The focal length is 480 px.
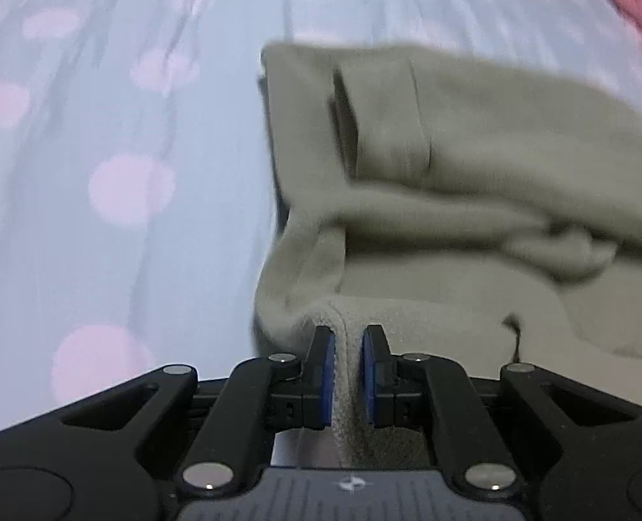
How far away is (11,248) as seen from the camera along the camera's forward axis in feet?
1.04

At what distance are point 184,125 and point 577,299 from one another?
1.300 feet

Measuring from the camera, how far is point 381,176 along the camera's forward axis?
36.7 centimetres

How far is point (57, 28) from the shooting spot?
458 millimetres

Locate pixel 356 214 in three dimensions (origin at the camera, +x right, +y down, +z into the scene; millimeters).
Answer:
(25, -32, 336)

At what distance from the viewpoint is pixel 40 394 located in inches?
10.79

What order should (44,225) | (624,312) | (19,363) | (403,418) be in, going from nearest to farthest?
(403,418)
(19,363)
(44,225)
(624,312)

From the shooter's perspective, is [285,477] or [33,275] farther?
[33,275]

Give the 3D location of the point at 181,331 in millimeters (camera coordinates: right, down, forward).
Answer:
(-97, 50, 319)

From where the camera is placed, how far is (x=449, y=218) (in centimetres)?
36.9

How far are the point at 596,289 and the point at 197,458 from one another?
441 millimetres

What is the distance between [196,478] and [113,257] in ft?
1.00

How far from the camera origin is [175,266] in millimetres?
341

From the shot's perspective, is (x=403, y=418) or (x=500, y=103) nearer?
(x=403, y=418)

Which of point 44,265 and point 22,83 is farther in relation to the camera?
point 22,83

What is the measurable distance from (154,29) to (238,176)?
24.7 cm

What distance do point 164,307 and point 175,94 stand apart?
0.22 m

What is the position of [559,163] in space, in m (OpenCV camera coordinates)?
(0.215, -0.085, 0.387)

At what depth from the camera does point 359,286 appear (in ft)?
1.14

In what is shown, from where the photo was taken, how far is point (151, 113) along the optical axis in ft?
1.35

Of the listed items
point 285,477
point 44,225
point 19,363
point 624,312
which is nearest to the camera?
point 285,477

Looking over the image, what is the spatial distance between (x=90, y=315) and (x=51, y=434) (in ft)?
0.89

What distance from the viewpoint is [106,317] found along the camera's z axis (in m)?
0.31
